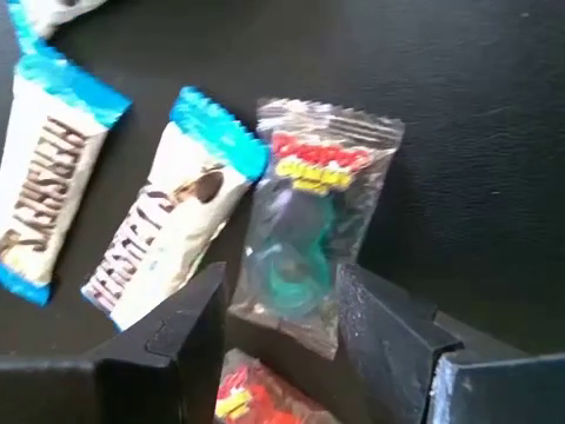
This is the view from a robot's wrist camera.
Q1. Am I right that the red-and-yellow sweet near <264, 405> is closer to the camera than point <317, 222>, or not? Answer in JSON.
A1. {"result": false}

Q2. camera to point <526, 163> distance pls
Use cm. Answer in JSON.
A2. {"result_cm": 10.3}

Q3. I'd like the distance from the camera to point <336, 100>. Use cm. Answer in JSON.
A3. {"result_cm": 10.8}

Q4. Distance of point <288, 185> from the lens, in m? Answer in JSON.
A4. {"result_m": 0.109}

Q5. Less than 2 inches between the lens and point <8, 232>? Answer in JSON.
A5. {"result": false}

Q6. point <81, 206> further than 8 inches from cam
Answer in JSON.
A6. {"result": false}

